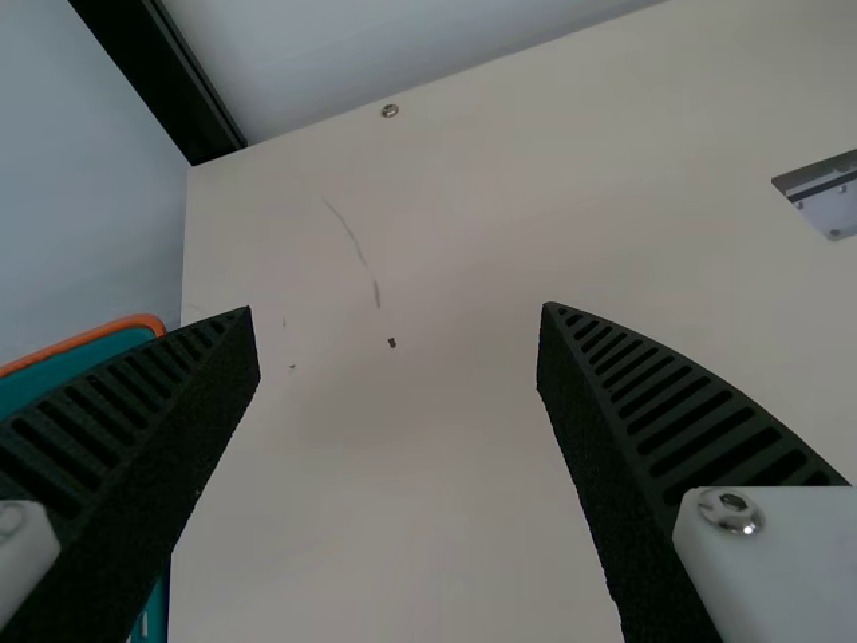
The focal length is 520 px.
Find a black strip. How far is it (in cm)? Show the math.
Location: (138, 34)
Opposite edges: (135, 90), (189, 50)
Size in the image = √((189 - 135)² + (90 - 50)²) = 67 px
Real size ≈ 4.8 cm
Depth = focal length · real size / size in the image = 520 · 4.8 / 67 = 37.3 cm
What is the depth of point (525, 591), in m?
0.211
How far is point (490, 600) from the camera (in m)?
0.212
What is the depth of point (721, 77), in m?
0.351
